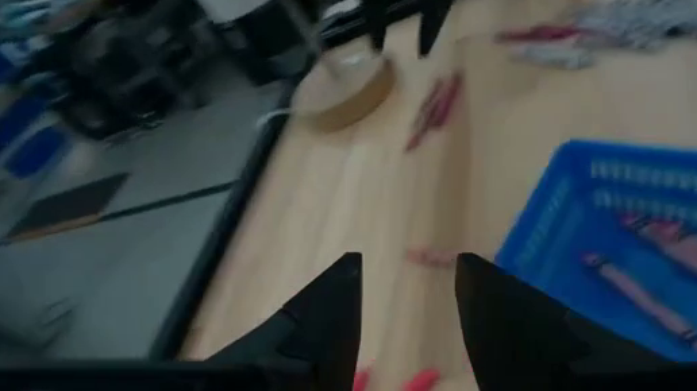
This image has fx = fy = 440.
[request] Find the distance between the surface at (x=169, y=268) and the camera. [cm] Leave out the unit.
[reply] 225.8
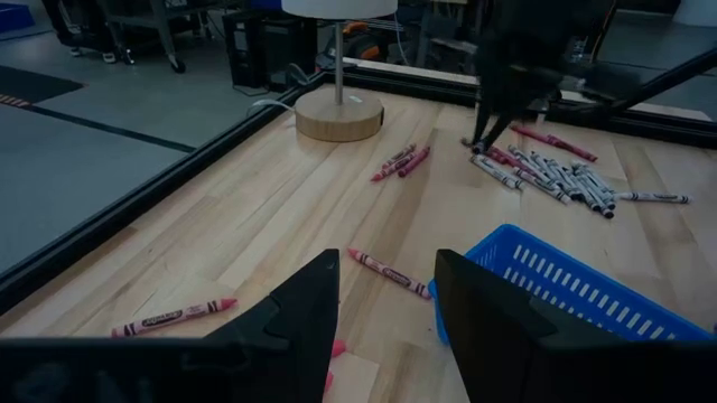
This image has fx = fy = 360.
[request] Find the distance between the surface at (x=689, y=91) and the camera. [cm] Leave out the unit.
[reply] 289.9
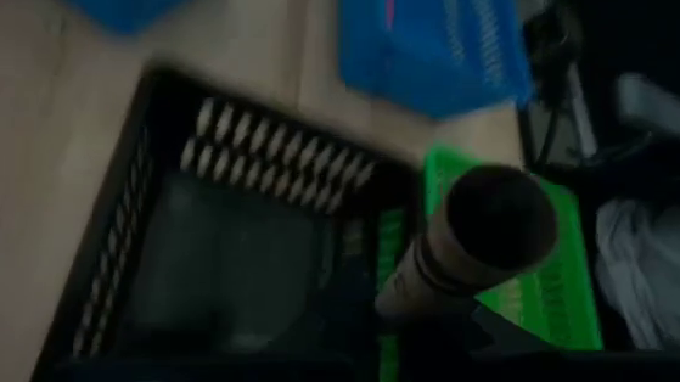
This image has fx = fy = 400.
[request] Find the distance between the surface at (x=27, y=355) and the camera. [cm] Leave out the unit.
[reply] 12.7
